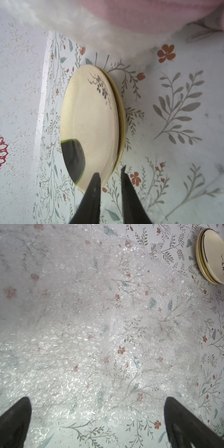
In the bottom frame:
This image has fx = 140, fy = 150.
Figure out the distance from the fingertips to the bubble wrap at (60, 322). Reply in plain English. Right now, the bubble wrap at (60, 322) is 5 inches from the gripper tips.
